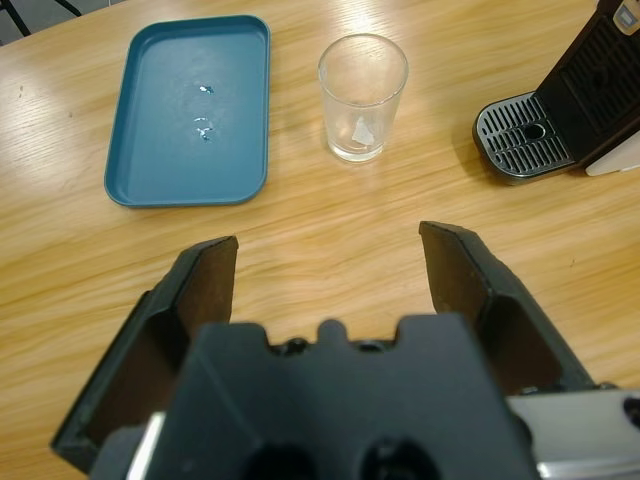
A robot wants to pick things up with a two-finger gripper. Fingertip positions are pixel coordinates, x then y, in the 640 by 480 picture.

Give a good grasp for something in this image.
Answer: [[310, 88], [411, 93]]

